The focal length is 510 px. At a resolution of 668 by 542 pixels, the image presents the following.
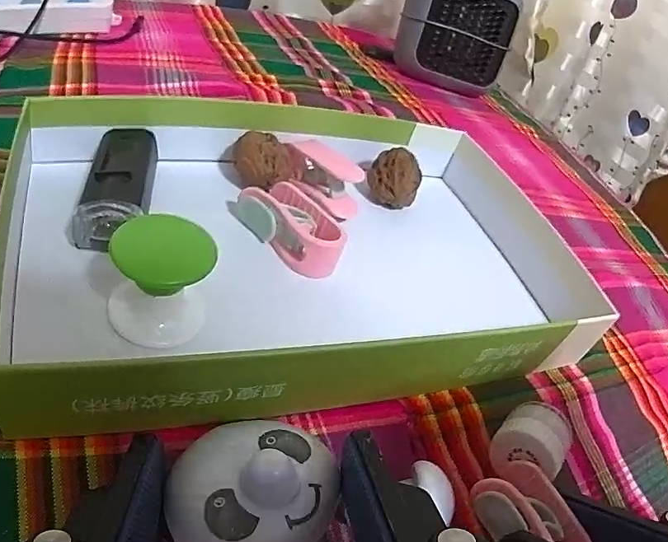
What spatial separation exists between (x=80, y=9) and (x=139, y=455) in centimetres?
38.0

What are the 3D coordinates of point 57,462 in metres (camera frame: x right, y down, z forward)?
(-0.075, 0.052, 0.117)

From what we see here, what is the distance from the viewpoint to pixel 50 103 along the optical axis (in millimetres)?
188

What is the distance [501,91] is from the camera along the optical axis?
58.8 centimetres

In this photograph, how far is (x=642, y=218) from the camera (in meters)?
0.974

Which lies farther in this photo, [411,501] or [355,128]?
[355,128]

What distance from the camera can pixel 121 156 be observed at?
192 mm

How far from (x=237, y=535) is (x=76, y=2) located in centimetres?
41.1

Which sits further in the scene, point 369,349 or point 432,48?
point 432,48

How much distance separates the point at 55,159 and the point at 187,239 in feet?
0.350

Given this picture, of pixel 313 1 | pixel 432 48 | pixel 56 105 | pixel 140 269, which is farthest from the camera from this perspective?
pixel 313 1

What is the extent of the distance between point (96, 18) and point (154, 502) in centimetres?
38.9

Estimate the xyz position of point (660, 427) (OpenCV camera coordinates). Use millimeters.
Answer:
(175, 75, 217)

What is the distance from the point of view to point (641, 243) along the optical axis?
38.5cm

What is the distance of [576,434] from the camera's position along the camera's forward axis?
194mm

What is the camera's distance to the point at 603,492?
176 millimetres

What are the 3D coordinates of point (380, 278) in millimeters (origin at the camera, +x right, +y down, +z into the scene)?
(20, 3, 221)

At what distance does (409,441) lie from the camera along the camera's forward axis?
165 mm

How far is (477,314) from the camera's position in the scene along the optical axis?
22.6 cm

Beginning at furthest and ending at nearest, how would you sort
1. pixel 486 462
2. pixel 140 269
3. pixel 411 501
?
pixel 486 462
pixel 140 269
pixel 411 501

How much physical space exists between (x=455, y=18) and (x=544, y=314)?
0.319m

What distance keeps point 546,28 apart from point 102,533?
0.823 meters

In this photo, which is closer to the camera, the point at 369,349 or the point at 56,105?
the point at 369,349
